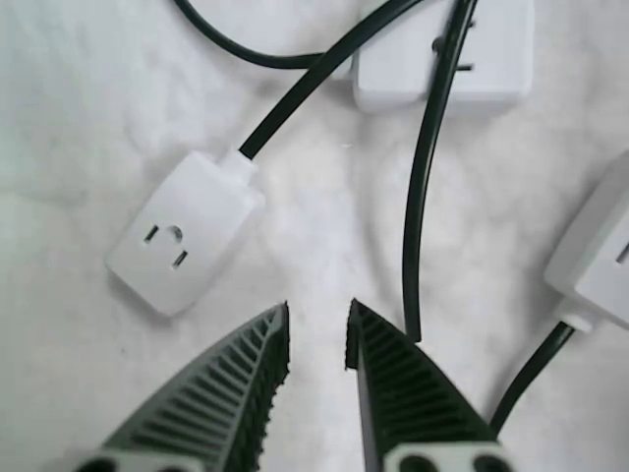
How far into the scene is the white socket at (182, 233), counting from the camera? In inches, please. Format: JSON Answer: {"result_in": 4.9}
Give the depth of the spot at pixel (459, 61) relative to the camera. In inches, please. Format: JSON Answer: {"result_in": 4.3}
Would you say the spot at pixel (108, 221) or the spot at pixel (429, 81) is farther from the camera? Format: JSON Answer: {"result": "spot at pixel (108, 221)"}
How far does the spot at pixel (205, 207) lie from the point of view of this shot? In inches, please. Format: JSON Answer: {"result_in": 4.8}
